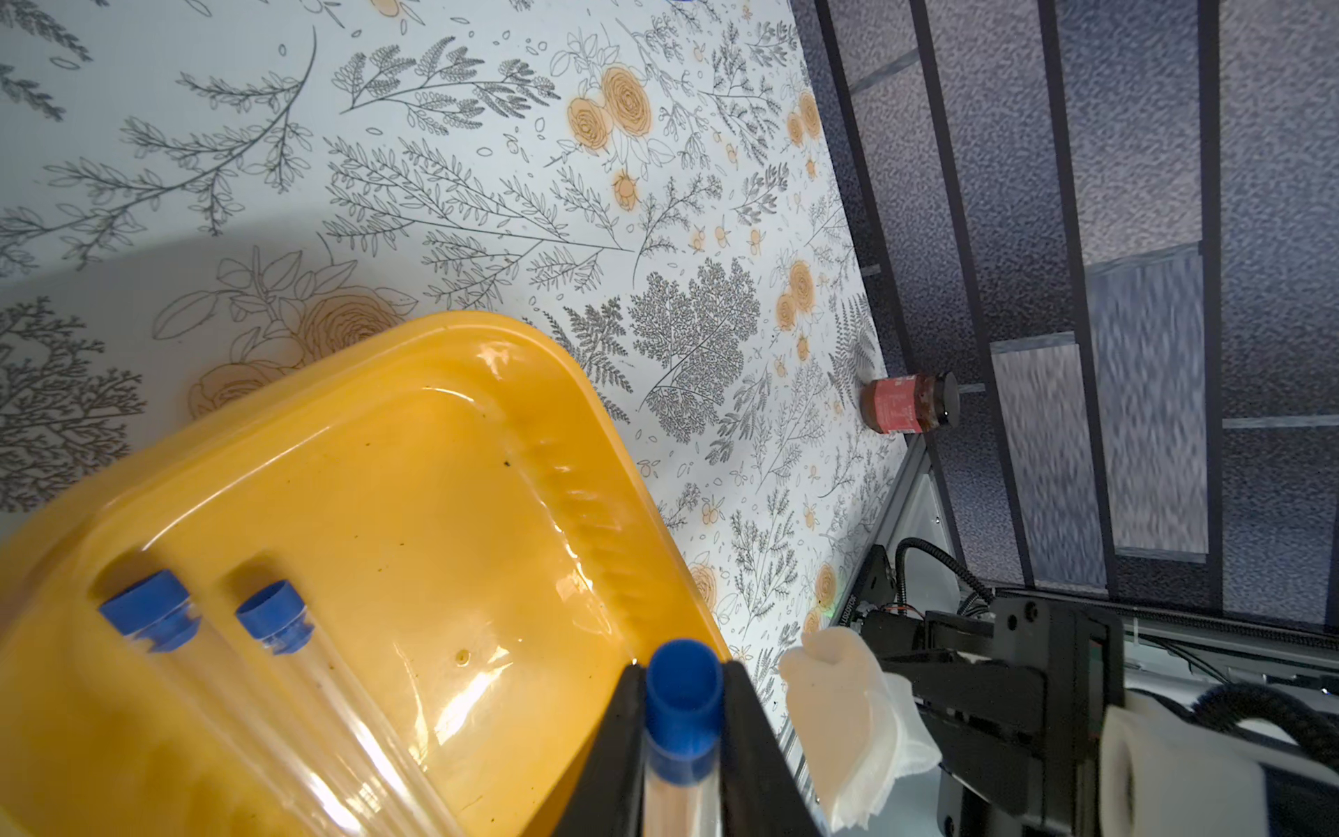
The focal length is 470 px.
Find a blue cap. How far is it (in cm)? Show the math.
Pixel: (272, 614)
Edge pixels: (258, 592), (300, 648)
Apparent size = sqrt((300 - 258)^2 + (648 - 592)^2) = 70 px
Physical size ≈ 2.2 cm
Depth = focal length * physical size / apparent size = 470 * 2.2 / 70 = 14.8 cm
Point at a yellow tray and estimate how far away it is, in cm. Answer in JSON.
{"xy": [420, 478], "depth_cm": 19.7}
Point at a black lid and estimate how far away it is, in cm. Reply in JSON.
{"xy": [946, 385], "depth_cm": 46.2}
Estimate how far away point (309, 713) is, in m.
0.165
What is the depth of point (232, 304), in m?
0.161
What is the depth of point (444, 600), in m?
0.202
